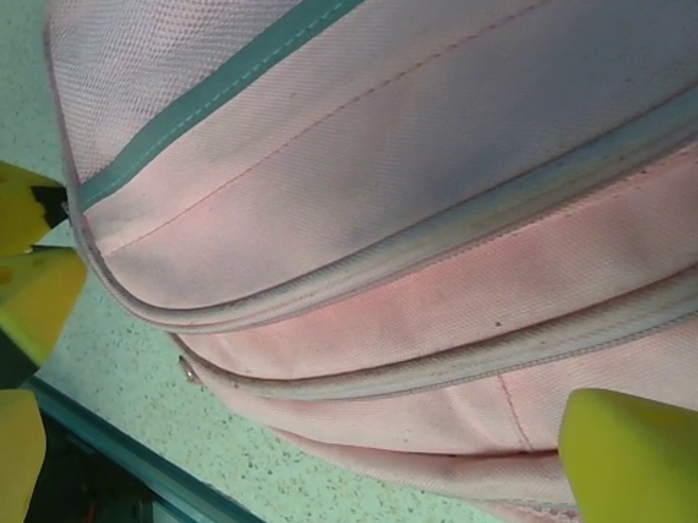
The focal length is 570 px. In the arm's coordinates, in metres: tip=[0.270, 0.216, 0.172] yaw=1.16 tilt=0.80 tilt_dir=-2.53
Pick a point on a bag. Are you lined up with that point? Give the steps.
Bag: at (406, 114)
Where the gripper would land if it went straight down: (453, 337)
Gap right in the picture ≈ -0.007 m
Gap up in the picture ≈ 0.053 m
Picture right, in the arm's axes = (cos(yaw), sin(yaw)) = (cos(1.16), sin(1.16)) = (0.399, 0.917)
Picture up, in the arm's axes = (-sin(yaw), cos(yaw)) = (-0.917, 0.399)
Move = gap right * picture right + gap up * picture up = -0.007 * (0.399, 0.917) + 0.053 * (-0.917, 0.399) = (-0.051, 0.015) m
New position = tip + move = (0.270, 0.216) + (-0.051, 0.015) = (0.219, 0.231) m
Length of the move = sqrt((-0.051)^2 + 0.015^2) = 0.053 m
Lined up (within 0.02 m)? 0.053 >= 0.02, so no
